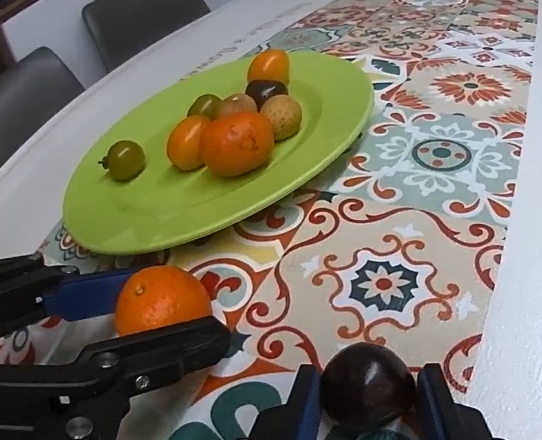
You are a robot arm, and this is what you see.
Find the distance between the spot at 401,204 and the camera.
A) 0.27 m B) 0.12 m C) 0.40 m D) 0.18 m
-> D
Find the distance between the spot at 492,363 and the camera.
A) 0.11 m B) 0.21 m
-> A
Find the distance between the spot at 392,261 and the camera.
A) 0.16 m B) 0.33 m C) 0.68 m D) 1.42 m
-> A
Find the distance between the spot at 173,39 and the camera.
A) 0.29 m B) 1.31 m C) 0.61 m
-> C
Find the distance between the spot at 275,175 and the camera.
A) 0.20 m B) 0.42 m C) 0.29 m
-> A
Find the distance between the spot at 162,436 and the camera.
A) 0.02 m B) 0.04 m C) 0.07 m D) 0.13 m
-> D
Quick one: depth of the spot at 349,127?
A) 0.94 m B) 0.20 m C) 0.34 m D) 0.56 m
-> B
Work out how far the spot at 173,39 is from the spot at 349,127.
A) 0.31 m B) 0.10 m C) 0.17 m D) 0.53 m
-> D
